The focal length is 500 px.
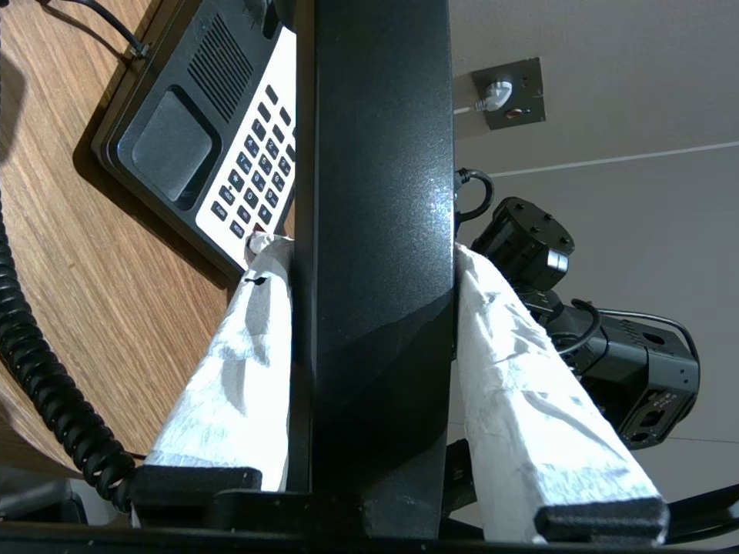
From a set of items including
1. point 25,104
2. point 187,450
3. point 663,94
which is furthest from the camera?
point 663,94

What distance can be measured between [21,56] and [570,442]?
1.022 feet

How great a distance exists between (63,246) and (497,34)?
22.66 inches

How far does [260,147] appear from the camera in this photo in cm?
38.2

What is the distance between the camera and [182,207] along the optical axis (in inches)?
12.33

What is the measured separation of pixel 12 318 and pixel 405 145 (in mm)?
173

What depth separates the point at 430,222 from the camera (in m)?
0.10

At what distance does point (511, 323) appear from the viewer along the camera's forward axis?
84 millimetres

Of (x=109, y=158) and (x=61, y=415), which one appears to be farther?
(x=109, y=158)

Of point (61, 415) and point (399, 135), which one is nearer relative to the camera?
point (399, 135)

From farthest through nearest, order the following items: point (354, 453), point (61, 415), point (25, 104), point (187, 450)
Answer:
point (25, 104)
point (61, 415)
point (354, 453)
point (187, 450)

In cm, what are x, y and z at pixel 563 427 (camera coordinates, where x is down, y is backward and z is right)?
(2.0, -6.7, 2.5)

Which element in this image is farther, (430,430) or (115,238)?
(115,238)

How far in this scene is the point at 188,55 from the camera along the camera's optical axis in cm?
30.9

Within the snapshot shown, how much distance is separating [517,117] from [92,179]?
0.71m

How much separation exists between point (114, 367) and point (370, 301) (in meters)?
0.26

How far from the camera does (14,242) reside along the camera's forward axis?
0.24 metres

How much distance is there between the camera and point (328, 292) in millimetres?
92

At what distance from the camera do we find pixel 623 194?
0.96 meters

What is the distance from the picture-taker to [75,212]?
0.27 meters

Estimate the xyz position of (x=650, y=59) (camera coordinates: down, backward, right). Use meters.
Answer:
(-0.289, -0.704, 0.373)

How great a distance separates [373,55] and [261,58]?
31.5cm

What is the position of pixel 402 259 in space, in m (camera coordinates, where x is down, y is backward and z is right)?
(-0.003, -0.095, 0.006)
